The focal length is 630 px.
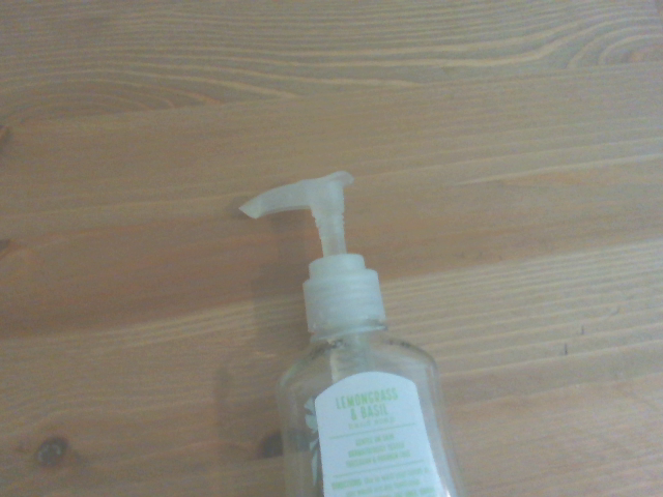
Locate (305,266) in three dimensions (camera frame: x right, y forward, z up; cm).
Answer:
(-0.9, 24.4, -0.4)

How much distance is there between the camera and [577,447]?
234 mm

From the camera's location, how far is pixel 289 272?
0.795 feet

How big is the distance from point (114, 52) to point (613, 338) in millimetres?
232

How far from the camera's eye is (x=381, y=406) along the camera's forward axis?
197 mm

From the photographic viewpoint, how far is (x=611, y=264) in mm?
256

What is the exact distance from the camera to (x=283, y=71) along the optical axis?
0.266m

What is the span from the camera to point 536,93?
0.275 metres

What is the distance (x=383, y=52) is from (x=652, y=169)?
125 mm

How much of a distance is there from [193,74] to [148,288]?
93mm

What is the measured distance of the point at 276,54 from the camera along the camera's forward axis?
0.268 meters

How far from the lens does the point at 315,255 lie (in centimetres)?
24.6

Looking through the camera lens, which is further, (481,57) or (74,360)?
(481,57)

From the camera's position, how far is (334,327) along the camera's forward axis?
209 mm

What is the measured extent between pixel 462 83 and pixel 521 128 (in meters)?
0.032

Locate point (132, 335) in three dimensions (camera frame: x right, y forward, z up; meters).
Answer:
(-0.072, 0.230, -0.029)

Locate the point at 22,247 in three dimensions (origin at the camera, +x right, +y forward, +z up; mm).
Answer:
(-114, 235, 3)

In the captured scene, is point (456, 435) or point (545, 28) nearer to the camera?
point (456, 435)

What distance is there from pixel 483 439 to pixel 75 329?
0.154m

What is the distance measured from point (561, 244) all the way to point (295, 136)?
117mm
